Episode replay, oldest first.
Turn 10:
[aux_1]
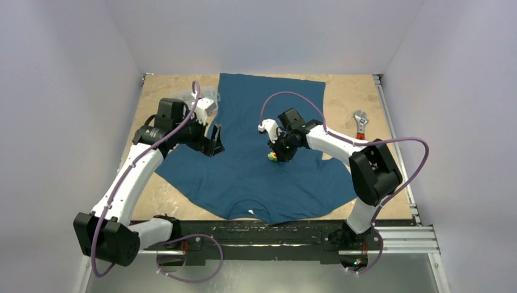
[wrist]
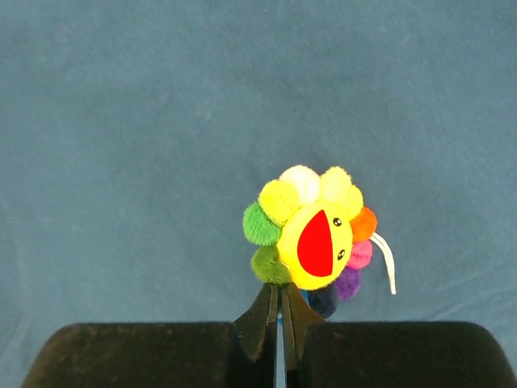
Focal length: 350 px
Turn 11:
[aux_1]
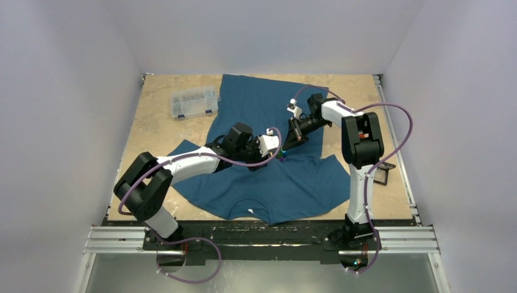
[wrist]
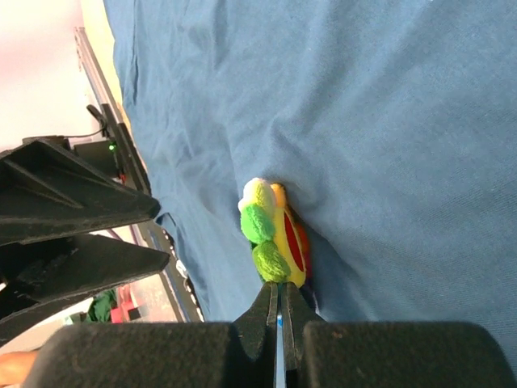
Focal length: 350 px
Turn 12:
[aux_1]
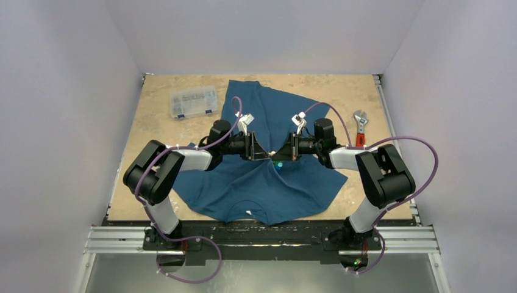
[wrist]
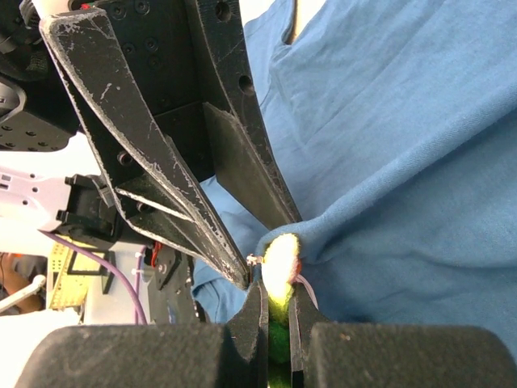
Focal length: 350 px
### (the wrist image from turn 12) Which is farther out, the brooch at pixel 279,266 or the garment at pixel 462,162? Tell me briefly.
The farther one is the garment.

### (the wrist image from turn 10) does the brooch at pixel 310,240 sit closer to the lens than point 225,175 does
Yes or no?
Yes.

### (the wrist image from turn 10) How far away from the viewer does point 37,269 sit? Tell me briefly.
I'd say 209 millimeters.

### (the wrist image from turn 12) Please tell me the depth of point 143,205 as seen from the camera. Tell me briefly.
Around 186 millimeters.

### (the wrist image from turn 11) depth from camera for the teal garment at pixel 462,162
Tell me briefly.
Around 103 millimeters.

